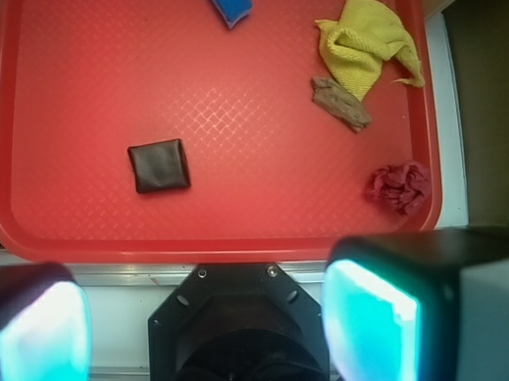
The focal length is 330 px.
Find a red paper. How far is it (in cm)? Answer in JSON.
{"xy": [397, 185], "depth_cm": 26.7}
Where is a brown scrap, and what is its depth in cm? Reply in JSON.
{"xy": [340, 104], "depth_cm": 29.0}
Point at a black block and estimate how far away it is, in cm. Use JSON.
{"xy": [160, 166], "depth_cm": 28.4}
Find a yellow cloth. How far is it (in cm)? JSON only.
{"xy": [364, 47], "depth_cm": 27.4}
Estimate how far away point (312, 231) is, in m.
0.293
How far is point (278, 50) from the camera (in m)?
0.306
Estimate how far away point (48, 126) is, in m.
0.296
